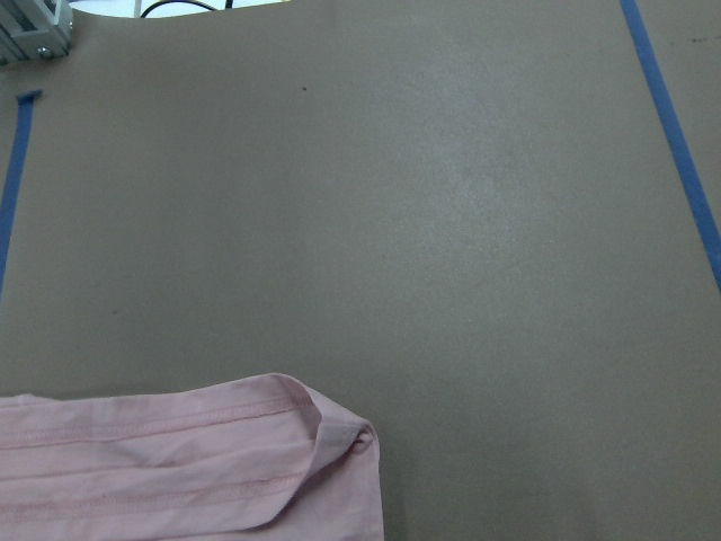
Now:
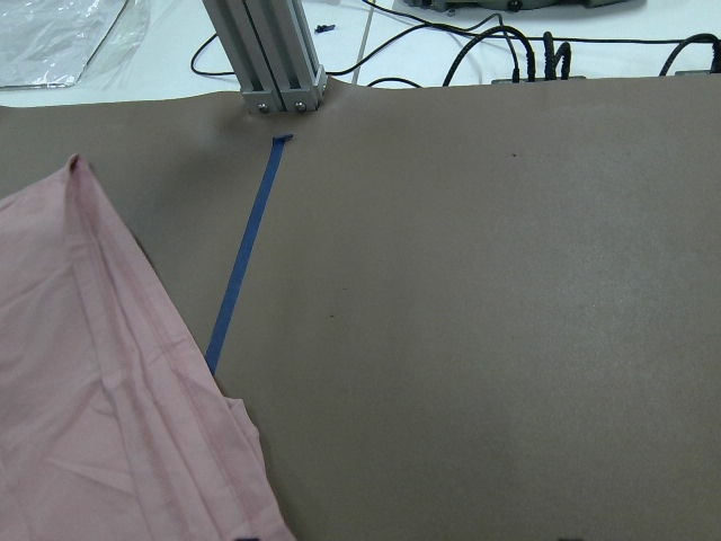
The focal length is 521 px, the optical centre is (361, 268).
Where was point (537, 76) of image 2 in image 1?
out of view
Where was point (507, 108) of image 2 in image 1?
[293, 31]
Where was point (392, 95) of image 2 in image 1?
[159, 26]
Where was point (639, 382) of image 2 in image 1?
[444, 328]
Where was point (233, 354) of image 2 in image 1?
[2, 379]
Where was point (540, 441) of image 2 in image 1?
[351, 411]
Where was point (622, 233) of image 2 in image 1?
[421, 167]
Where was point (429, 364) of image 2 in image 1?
[231, 349]
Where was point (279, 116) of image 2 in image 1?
[22, 67]
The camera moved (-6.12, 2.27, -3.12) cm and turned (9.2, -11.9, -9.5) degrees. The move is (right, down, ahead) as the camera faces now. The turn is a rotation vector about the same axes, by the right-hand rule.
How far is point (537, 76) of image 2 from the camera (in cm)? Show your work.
In image 1: out of view, so can't triangulate
Estimated depth ≈ 50.6 cm
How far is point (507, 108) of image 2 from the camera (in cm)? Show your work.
In image 1: (293, 31)
Lens distortion: small
Without the rotation = (293, 31) rotated by (-9.2, 11.9, 9.5) degrees = (433, 127)
Disparity in x = 433 − 507 = -74 px
Pixels from centre = 433 − 361 = 72 px
Depth = (focal length × move right − pixels from centre × move ahead) ÷ disparity = (521 × (-6.12) − 72 × (-3.12)) ÷ (-74) = (-3188.52 − (-224.64)) ÷ (-74) = -2963.88 ÷ (-74) = 40.1 cm
